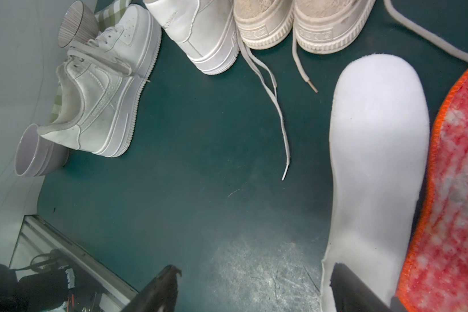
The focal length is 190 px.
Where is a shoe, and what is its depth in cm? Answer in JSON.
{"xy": [105, 70], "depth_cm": 32.4}
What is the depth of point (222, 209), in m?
0.262
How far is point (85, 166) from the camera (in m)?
0.432
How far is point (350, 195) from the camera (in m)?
0.173
